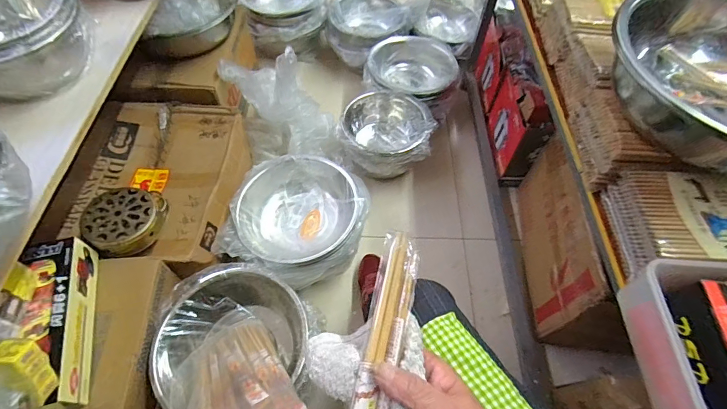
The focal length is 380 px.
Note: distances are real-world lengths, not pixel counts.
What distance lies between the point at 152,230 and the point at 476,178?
87.3cm

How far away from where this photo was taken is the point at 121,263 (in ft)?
2.56

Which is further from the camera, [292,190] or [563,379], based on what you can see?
[292,190]

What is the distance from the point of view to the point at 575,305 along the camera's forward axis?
29.70 inches

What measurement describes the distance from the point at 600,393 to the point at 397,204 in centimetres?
65.4

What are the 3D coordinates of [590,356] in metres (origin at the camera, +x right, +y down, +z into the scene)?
(0.489, 0.327, 0.815)

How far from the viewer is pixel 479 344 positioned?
0.47 m

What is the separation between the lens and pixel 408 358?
0.29 metres

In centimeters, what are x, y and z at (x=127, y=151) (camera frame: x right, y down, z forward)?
(-64.5, -14.5, 103.7)

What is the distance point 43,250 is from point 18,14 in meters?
0.44

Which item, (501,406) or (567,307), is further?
(567,307)

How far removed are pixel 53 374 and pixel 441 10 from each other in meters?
1.66

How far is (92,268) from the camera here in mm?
755

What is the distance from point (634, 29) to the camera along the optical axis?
1.832ft

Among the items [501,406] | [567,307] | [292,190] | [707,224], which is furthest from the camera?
[292,190]

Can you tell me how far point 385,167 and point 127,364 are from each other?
0.74 meters

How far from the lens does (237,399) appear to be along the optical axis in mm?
567

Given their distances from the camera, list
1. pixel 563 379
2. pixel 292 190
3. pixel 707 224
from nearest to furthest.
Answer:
pixel 707 224 → pixel 563 379 → pixel 292 190

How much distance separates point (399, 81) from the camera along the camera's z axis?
1.34 metres

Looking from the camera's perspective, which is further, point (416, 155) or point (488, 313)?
point (416, 155)

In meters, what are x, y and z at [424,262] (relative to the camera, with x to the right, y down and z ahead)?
(0.174, 0.166, 1.084)

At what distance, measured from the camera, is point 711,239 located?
48.4 centimetres

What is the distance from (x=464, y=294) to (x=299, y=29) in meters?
1.11
